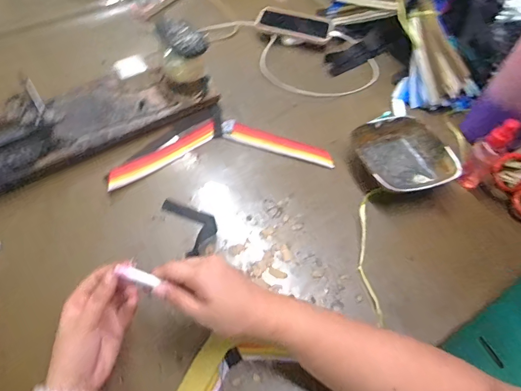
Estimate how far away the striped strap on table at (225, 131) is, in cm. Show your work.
Edge pixels: (105, 178), (330, 155)
True size parallel to the image plane: about 35.4 cm
Size in pixels = sqrt((330 - 105)^2 + (178 - 155)^2) = 226 px
Focal length: about 360 px
Distance from the camera = focal length * true size / size in pixels = 360 * 35.4 / 226 = 56.4 cm
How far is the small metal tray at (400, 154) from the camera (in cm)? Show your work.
Edge pixels: (355, 155), (457, 156)
True size parallel to the image plane: about 15.2 cm
Size in pixels = sqrt((457 - 355)^2 + (156 - 155)^2) = 102 px
Distance from the camera = focal length * true size / size in pixels = 360 * 15.2 / 102 = 53.6 cm
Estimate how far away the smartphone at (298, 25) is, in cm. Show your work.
Edge pixels: (257, 16), (329, 33)
True size parallel to the image plane: about 15.4 cm
Size in pixels = sqrt((329 - 257)^2 + (33 - 16)^2) = 74 px
Distance from the camera = focal length * true size / size in pixels = 360 * 15.4 / 74 = 74.9 cm
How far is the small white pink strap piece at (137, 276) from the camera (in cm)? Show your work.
Edge pixels: (115, 267), (159, 285)
True size parallel to the image plane: about 4.7 cm
Size in pixels = sqrt((159 - 115)^2 + (285 - 267)^2) = 48 px
Distance from the camera = focal length * true size / size in pixels = 360 * 4.7 / 48 = 35.2 cm
